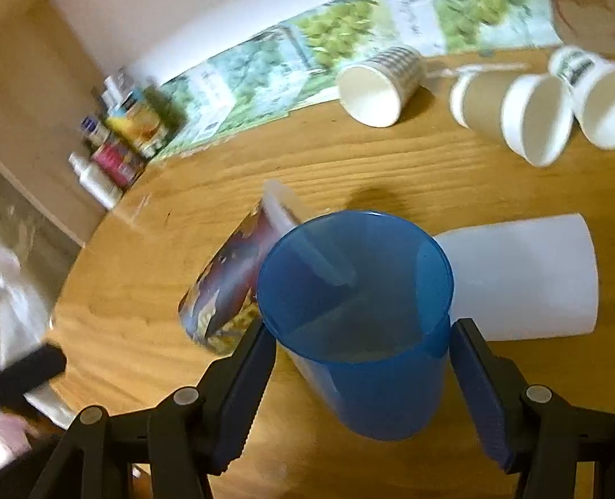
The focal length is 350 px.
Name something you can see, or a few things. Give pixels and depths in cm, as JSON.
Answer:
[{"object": "white cup", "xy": [524, 275], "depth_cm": 13.8}, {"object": "blue cup", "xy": [376, 345], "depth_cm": 9.6}]

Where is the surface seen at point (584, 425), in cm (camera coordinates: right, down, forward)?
(6.3, 4.4, 5.6)

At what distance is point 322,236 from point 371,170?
0.193 meters

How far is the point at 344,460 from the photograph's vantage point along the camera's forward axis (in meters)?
0.179

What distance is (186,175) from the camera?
0.496m

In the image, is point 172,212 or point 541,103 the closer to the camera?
point 541,103

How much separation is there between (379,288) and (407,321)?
17mm

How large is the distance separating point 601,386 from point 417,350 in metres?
0.134

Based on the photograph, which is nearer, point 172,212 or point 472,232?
point 472,232

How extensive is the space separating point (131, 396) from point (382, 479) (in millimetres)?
253

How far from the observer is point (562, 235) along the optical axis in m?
0.133

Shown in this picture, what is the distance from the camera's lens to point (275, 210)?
199mm

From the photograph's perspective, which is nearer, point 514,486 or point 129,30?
point 514,486

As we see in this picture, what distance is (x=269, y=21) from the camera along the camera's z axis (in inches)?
16.95

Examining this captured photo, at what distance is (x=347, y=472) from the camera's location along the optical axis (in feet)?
0.570

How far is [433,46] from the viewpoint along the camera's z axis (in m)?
0.390

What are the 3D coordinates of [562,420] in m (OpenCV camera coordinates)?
(0.054, 0.040, 0.056)

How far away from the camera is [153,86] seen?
0.591m
